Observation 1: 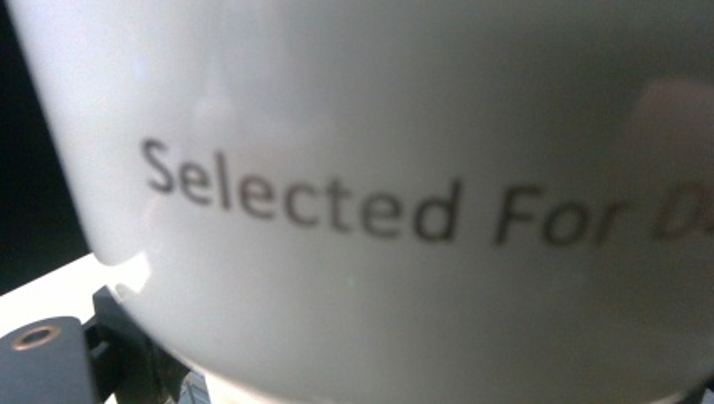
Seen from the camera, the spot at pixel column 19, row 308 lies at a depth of 16 inches.
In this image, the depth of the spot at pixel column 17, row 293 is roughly 17 inches.
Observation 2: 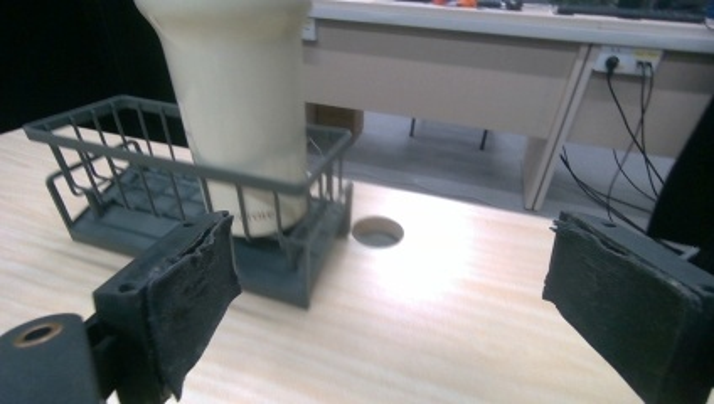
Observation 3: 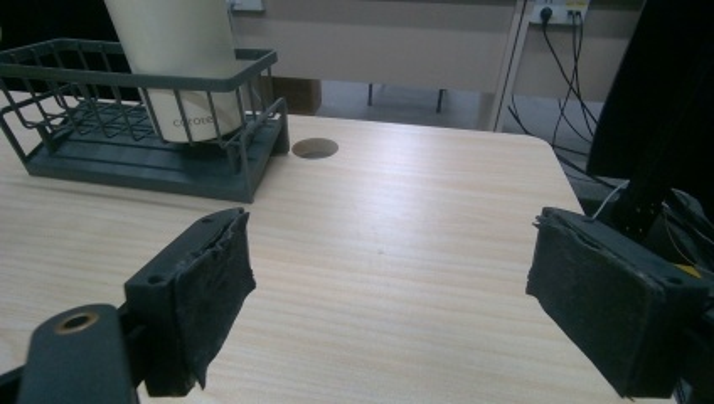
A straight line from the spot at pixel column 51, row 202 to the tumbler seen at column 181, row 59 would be 7 inches long.
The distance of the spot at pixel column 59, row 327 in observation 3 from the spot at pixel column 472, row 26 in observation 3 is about 62 inches.
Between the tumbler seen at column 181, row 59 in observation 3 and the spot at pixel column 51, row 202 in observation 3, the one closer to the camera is the tumbler seen at column 181, row 59 in observation 3.
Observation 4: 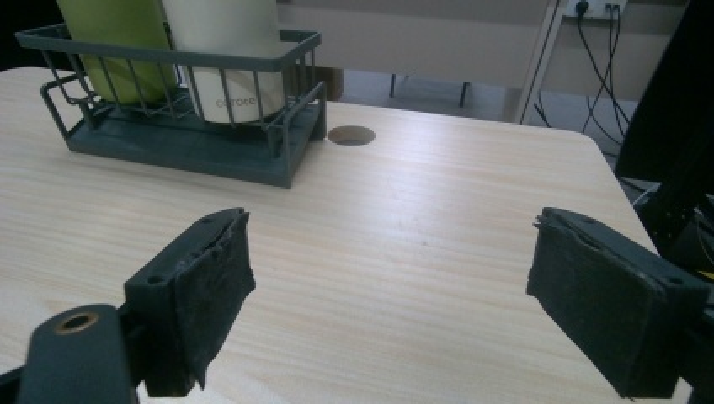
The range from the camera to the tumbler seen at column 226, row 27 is 10 inches.
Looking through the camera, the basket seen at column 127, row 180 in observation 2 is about 14 inches away.
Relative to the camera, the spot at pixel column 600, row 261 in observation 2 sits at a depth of 3 inches.
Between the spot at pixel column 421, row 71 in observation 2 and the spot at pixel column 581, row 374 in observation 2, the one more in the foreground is the spot at pixel column 581, row 374 in observation 2.
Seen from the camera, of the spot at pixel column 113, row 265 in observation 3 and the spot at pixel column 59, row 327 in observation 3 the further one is the spot at pixel column 113, row 265 in observation 3.
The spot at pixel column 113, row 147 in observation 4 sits 13 inches from the camera.
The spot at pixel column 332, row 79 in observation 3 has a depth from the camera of 64 inches.
